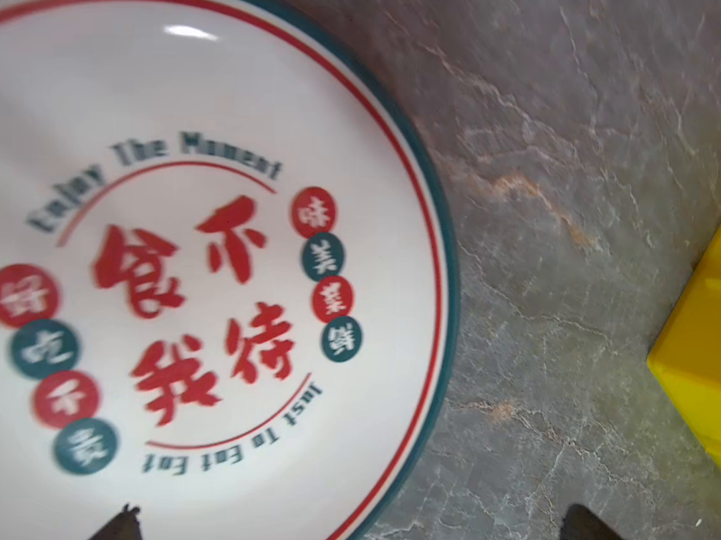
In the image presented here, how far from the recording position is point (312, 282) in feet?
0.560

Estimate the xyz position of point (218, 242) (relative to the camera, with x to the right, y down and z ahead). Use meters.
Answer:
(-0.051, -0.009, 0.152)

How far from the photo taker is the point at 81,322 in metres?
0.135

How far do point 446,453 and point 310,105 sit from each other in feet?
0.557

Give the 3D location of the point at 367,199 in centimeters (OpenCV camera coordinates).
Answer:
(0.2, -2.6, 17.3)

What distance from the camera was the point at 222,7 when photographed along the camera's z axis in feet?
0.446

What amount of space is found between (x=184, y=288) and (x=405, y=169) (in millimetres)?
94

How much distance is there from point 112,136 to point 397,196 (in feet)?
0.335

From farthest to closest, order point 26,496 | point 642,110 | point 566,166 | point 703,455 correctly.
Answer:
point 703,455, point 642,110, point 566,166, point 26,496

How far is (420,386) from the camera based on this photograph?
0.613ft

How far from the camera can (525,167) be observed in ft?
0.718

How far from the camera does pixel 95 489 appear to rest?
13.9 cm

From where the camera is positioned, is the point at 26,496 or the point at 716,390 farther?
the point at 716,390

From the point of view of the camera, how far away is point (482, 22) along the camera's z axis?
0.196 meters

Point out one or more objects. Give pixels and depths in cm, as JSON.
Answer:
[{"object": "red-lettered plate", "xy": [104, 280], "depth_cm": 13.7}]

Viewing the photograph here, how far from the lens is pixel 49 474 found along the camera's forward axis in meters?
0.131

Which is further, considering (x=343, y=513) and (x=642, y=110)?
(x=642, y=110)

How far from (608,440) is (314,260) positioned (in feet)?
0.789
